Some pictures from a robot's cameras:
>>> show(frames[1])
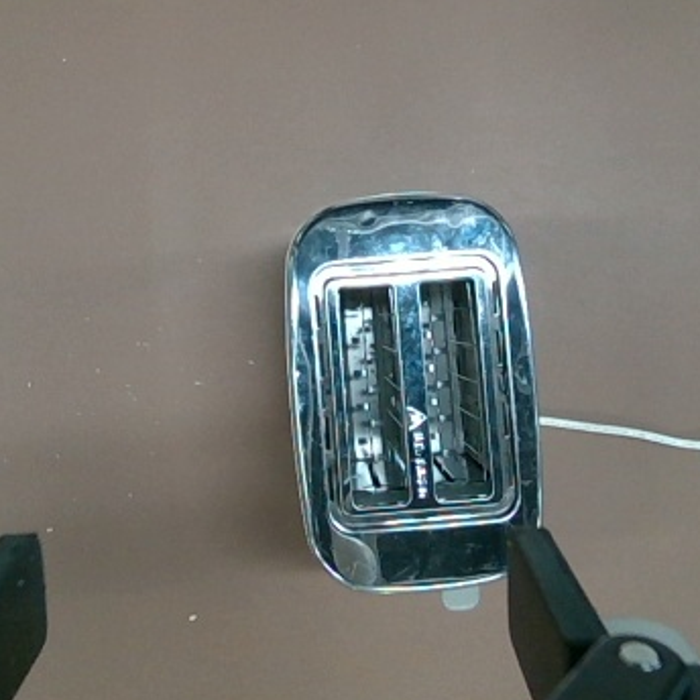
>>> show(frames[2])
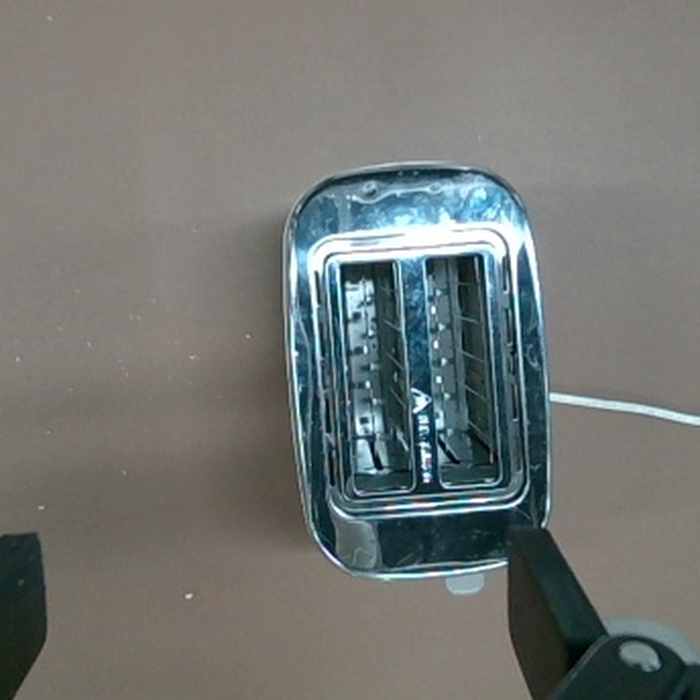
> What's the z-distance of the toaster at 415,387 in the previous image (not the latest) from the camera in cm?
49.2cm.
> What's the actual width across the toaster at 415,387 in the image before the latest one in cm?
15.4cm.
